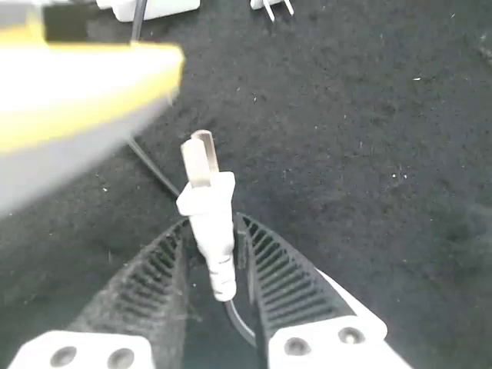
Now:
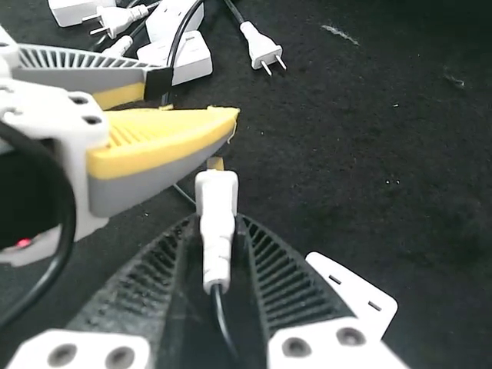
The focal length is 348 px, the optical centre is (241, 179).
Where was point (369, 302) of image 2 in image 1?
hidden
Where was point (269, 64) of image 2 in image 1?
[272, 5]
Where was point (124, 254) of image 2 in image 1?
[75, 240]
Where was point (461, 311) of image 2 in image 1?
[449, 330]
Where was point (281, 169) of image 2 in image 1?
[274, 148]
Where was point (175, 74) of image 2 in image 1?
[149, 6]
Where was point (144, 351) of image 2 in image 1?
on the gripper
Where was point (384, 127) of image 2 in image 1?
[400, 106]
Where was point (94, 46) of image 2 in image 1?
out of view
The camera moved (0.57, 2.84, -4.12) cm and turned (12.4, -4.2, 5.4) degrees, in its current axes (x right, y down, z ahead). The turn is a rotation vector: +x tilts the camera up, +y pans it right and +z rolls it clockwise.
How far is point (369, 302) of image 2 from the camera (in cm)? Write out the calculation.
Match in image 1: hidden, so can't triangulate
Depth ~ 17.2 cm
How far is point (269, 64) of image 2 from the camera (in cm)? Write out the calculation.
Match in image 1: (272, 5)
Lens distortion: small
With the camera's turn undone = (272, 5) rotated by (-12.4, 4.2, -5.4) degrees = (282, 87)
Shift in y = 87 - 64 = 23 px
Pixels from centre = 87 - 179 = -92 px
Depth = (focal length * move down - pixels from centre * move ahead) / shift = (348 * 2.84 - (-92) * (-4.12)) / 23 = (988.32 - 379.04) / 23 = 609.28 / 23 = 26.5 cm
